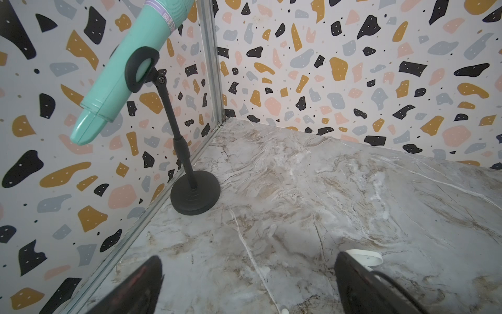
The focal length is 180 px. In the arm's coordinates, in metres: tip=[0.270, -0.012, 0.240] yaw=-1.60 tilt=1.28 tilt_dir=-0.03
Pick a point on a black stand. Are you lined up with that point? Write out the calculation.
Black stand: pixel (195, 193)
Going straight down, the gripper lands: below the image
Offset right in the image ~ -0.116 m
Offset up in the image ~ 0.210 m
Image right, in the arm's axes = (cos(yaw), sin(yaw)) = (cos(-1.60), sin(-1.60)) = (-0.029, -1.000)
Image up, in the arm's axes = (-sin(yaw), cos(yaw)) = (1.000, -0.029)
Move = offset right * image right + offset up * image up = -0.116 * (-0.029, -1.000) + 0.210 * (1.000, -0.029) = (0.213, 0.110) m
New position = tip + move = (0.270, -0.012) + (0.213, 0.110) = (0.483, 0.098) m
Distance to move = sqrt(0.213**2 + 0.110**2) = 0.240 m
Lined up (within 0.02 m)? 0.240 >= 0.02, so no
